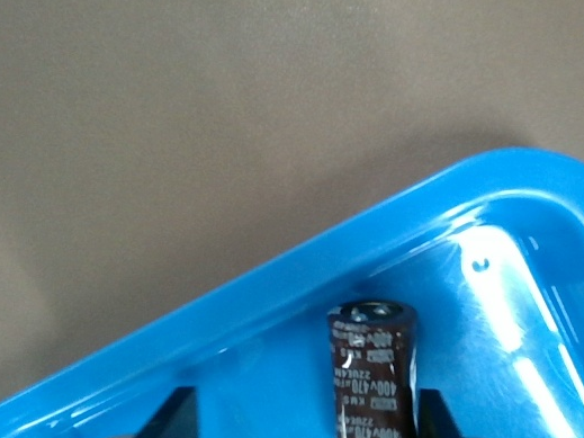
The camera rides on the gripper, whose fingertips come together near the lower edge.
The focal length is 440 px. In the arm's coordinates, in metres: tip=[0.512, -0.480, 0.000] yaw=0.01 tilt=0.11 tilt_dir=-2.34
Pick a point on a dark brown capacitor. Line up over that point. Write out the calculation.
Dark brown capacitor: at (373, 410)
Going straight down, the gripper lands at: (308, 412)
Offset right in the image ≈ 0.024 m
Offset up in the image ≈ 0.017 m
Image right, in the arm's axes = (cos(yaw), sin(yaw)) = (cos(0.01), sin(0.01)) = (1.000, 0.010)
Image up, in the arm's axes = (-sin(yaw), cos(yaw)) = (-0.010, 1.000)
Move = offset right × image right + offset up × image up = 0.024 × (1.000, 0.010) + 0.017 × (-0.010, 1.000) = (0.024, 0.017) m
New position = tip + move = (0.512, -0.480) + (0.024, 0.017) = (0.536, -0.463) m
Distance to move = √(0.024² + 0.017²) = 0.029 m
Already lined up (within 0.02 m)? 0.029 ≥ 0.02, so no
